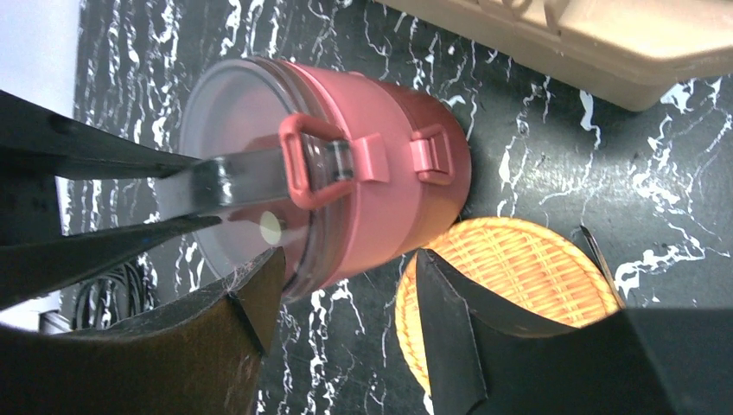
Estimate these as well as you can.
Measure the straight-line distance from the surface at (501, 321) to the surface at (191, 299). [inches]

Best guess: 2.8 inches.

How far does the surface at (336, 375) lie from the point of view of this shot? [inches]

16.0 inches.

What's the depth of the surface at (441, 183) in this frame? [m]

The surface at (441, 183) sits about 0.232 meters away.

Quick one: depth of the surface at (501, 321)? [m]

It's 0.074 meters away.

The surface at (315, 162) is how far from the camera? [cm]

I'd estimate 15.6 centimeters.

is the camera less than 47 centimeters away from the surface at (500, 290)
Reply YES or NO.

YES

